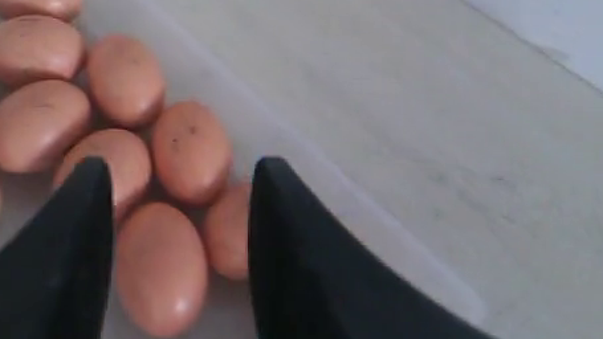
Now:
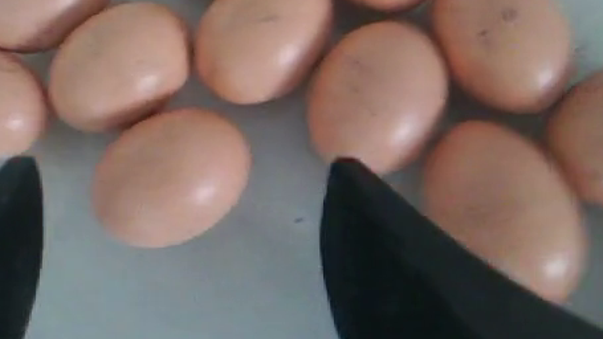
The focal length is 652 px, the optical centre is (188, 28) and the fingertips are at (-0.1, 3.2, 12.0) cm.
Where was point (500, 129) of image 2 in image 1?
[173, 209]
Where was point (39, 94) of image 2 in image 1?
out of view
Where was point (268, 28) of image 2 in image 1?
[41, 113]
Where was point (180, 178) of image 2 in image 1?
out of view
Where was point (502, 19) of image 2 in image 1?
[189, 132]
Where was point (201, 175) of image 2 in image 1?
out of view
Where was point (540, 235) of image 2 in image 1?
[178, 282]
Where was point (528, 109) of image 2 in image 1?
[192, 199]
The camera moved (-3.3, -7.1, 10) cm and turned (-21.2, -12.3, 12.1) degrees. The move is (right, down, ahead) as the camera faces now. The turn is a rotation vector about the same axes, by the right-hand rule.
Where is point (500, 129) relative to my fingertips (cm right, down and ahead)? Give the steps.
Same point in image 1: (173, 209)
Lens distortion: small
With the camera's turn undone = (173, 209) rotated by (21.2, 12.3, -12.1) degrees = (326, -51)
Disparity in y = -51 − 129 = -180 px
Pixels from centre = -51 − 28 = -79 px
Depth = (focal length × move down − pixels from centre × move ahead) ÷ disparity = (652 × (-7.1) − (-79) × 10) ÷ (-180) = (-4629.2 − (-790)) ÷ (-180) = -3839.2 ÷ (-180) = 21.3 cm
Right of the camera = (x − centre x) × depth ÷ focal length = (500 − 188) × 21.3 ÷ 652 = 10.2 cm
Down from the camera = (y − centre y) × depth ÷ focal length = (129 − 28) × 21.3 ÷ 652 = 3.3 cm
From the fingertips = (right, down, depth) − fingertips = (10.2, 3.3, 21.3) − (-0.1, 3.2, 12.0) = (10.3, 0.1, 9.3) cm
If I closed now, would that point be between the fingertips? no
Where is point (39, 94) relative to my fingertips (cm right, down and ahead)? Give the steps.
Same point in image 1: out of view, so can't triangulate
Estimated depth ≈ 24.0 cm
Right of the camera = (x − centre x) × depth ÷ focal length = (39 − 188) × 24.0 ÷ 652 = -5.5 cm
Down from the camera = (y − centre y) × depth ÷ focal length = (94 − 28) × 24.0 ÷ 652 = 2.4 cm
From the fingertips = (right, down, depth) − fingertips = (-5.5, 2.4, 24.0) − (-0.1, 3.2, 12.0) = (-5.4, -0.8, 12.0) cm
If I closed now, would that point be between the fingertips? no
